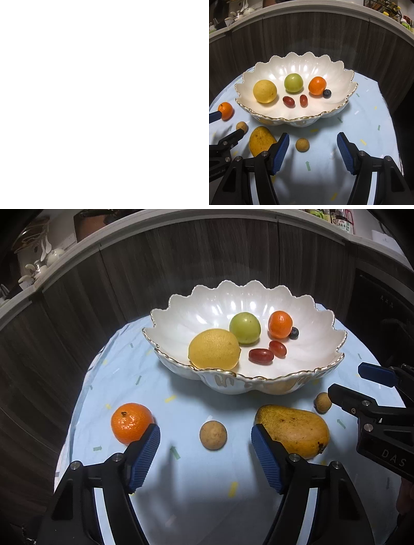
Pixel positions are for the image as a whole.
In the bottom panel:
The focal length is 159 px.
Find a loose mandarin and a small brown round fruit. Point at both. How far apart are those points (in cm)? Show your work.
Loose mandarin: at (130, 422), depth ≈ 13.6 cm
Small brown round fruit: at (213, 434), depth ≈ 13.5 cm
Difference across the image ≈ 7.8 cm
Depth difference = 13.6 − 13.5 = 0.1 cm
Straight-line distance = √(difference across the image² + depth difference²) = √(7.8² + 0.1²) = 7.8 cm
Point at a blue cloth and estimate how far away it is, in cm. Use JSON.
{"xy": [181, 479], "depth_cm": 12.6}
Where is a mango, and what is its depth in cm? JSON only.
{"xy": [295, 429], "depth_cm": 11.2}
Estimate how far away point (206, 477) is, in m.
0.126
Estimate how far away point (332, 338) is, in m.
0.156
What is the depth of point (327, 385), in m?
0.167
